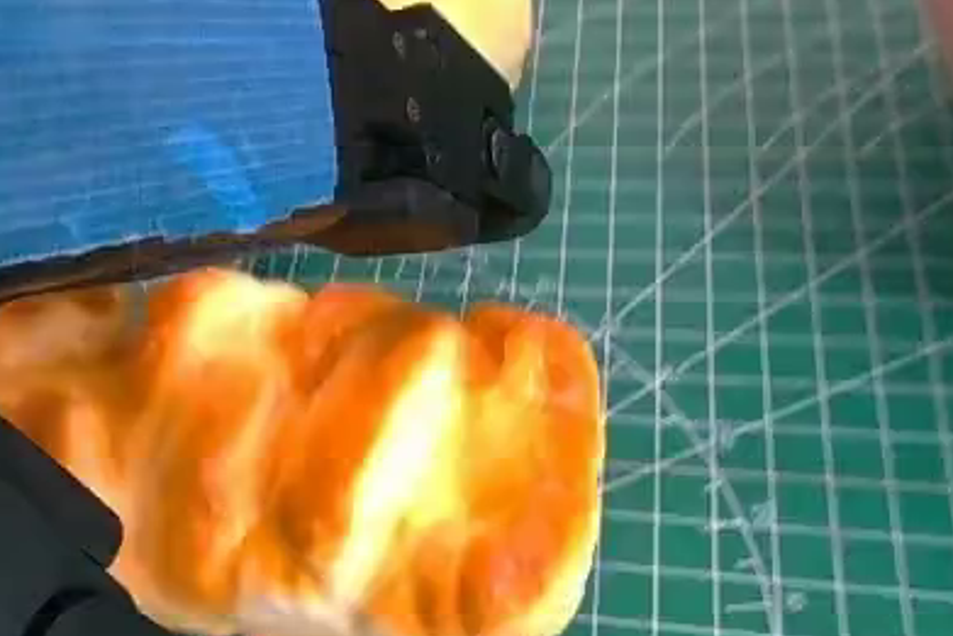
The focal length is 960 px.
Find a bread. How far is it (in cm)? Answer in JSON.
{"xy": [347, 466], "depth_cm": 13.3}
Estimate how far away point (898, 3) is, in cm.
22.1
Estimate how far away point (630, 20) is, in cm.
23.3
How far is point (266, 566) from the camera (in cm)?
13.6
